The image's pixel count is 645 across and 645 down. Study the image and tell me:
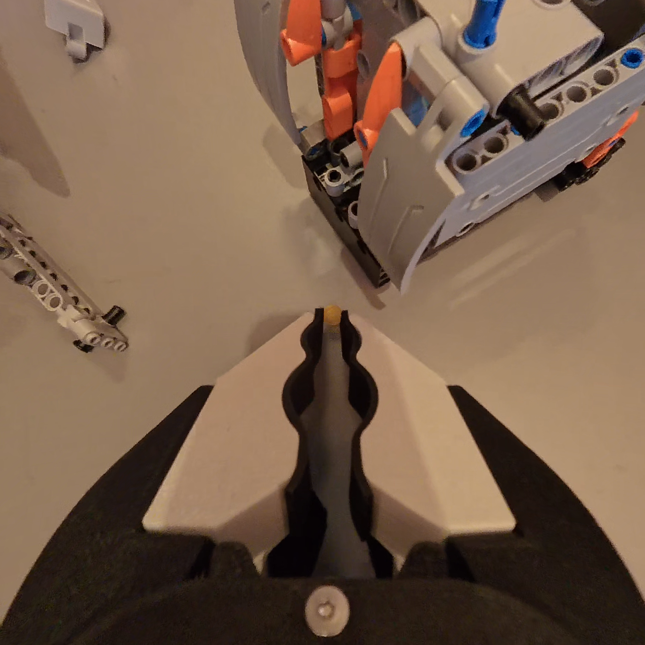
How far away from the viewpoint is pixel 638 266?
0.505 ft

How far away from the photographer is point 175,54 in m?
0.205

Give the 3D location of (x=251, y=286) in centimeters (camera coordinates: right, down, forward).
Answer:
(-3.1, -1.5, 17.1)

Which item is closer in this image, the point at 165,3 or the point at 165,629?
the point at 165,629

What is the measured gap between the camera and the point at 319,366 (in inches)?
6.25

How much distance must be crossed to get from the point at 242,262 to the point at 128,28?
0.479 ft

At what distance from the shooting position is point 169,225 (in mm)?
182

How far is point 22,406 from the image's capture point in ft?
0.552

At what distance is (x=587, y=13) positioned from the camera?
4.09 inches

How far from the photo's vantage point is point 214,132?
0.192 metres

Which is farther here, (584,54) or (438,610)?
(584,54)

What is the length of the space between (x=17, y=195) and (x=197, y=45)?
0.382 ft

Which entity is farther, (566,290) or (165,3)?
(165,3)

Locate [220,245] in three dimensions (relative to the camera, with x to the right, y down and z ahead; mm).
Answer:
(-47, -34, 177)

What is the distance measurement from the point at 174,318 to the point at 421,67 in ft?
0.448

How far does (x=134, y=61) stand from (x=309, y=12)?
160 mm

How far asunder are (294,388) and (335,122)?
88 millimetres

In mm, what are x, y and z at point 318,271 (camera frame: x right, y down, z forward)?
(-1, -21, 169)

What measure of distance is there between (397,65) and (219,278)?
11.8cm

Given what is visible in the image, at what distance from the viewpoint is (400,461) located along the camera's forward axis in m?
0.073

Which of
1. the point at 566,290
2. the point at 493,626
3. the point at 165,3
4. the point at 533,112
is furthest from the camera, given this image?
the point at 165,3

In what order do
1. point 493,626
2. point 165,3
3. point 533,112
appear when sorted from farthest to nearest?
point 165,3, point 533,112, point 493,626

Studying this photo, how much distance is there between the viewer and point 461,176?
0.309 feet
